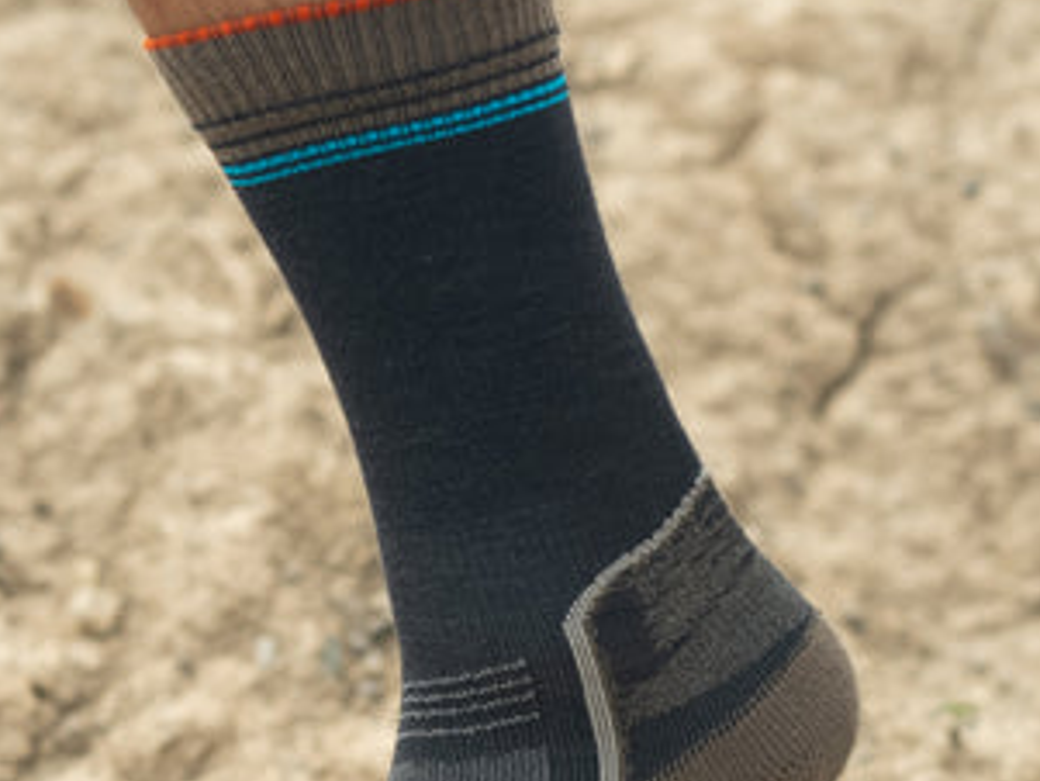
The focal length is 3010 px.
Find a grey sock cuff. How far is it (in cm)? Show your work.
Pixel: (367, 60)
Edges: (177, 98), (558, 25)
Apparent span = sqrt((558 - 177)^2 + (98 - 25)^2) = 388 px
True span: about 9.9 cm
Depth = focal length * true span / apparent span = 3010 * 9.9 / 388 = 76.8 cm
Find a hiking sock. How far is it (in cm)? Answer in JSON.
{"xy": [492, 585], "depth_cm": 82.4}
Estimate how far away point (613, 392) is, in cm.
81.3
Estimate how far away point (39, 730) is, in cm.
114.0
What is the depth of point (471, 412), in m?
0.80
